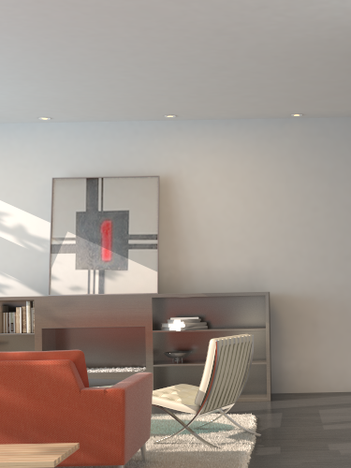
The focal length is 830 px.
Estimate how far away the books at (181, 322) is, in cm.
901.6
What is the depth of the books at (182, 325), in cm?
901.6
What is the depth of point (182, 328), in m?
8.996
